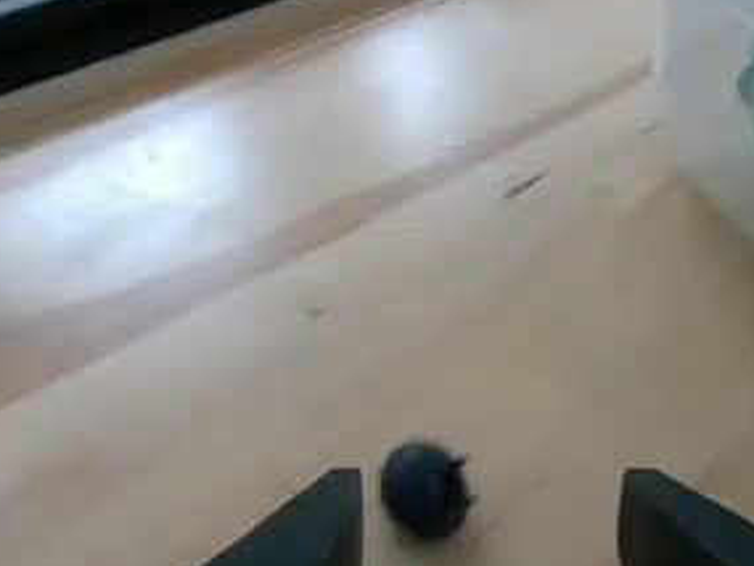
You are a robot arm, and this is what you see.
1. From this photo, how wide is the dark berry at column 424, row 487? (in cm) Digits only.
1.6
